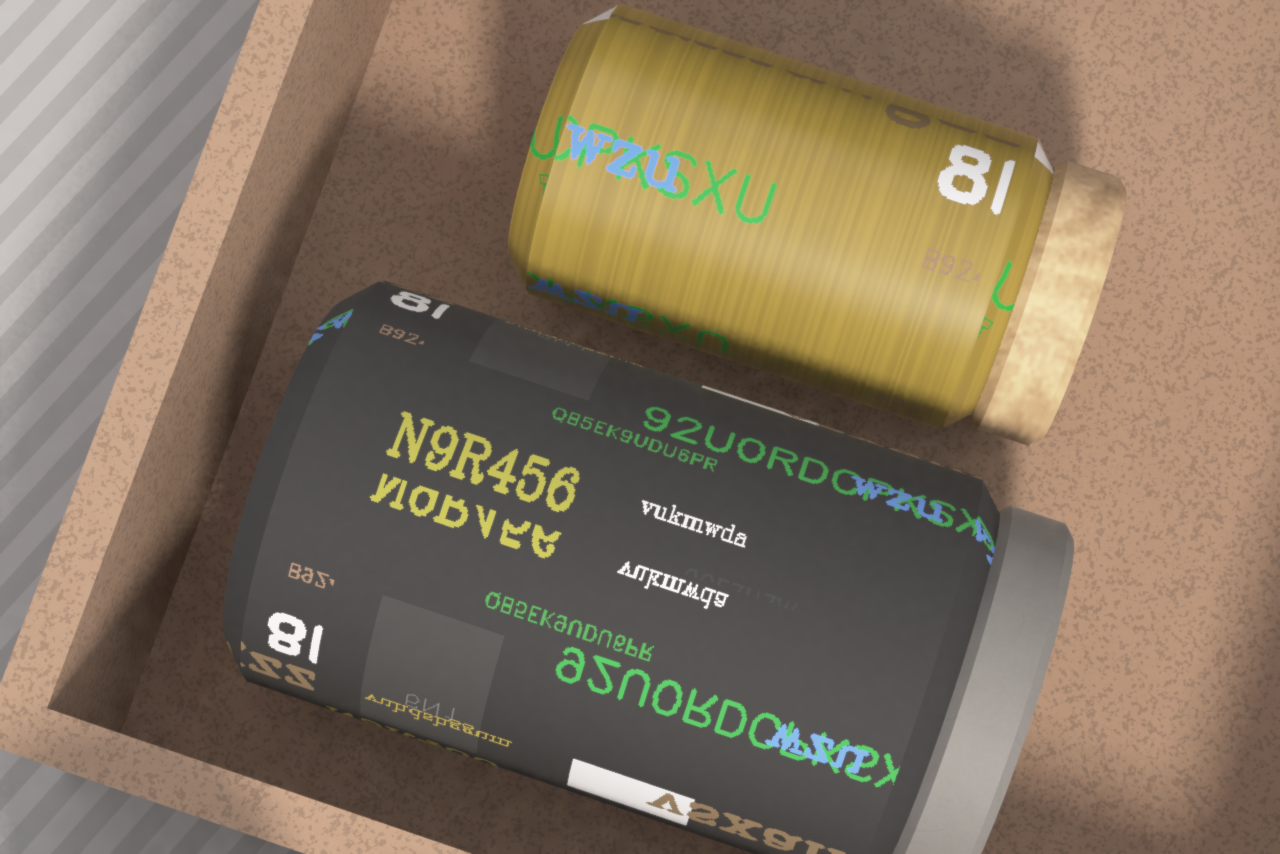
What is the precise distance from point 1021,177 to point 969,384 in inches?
1.64

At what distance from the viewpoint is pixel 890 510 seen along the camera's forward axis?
51.8cm

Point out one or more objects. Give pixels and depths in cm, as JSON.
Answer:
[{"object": "jar", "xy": [812, 226], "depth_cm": 54.2}]

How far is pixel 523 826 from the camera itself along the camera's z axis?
0.582 meters

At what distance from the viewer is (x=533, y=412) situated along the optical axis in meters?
0.519

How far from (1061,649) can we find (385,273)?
16.4 centimetres

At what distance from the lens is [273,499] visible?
51.2 centimetres

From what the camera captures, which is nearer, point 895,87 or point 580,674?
point 580,674

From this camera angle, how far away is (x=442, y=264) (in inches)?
23.77

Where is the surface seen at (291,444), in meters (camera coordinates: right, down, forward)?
(-0.063, 0.003, 0.512)

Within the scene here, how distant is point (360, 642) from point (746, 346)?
0.101 meters

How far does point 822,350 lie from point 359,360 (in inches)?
3.70

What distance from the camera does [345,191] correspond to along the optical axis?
607mm

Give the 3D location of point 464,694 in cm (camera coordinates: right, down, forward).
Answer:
(-3.2, 4.9, 51.9)

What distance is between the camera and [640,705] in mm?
511

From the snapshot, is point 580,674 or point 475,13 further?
point 475,13

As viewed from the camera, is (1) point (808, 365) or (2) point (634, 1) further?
(2) point (634, 1)

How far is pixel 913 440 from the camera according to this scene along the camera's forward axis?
23.49 inches
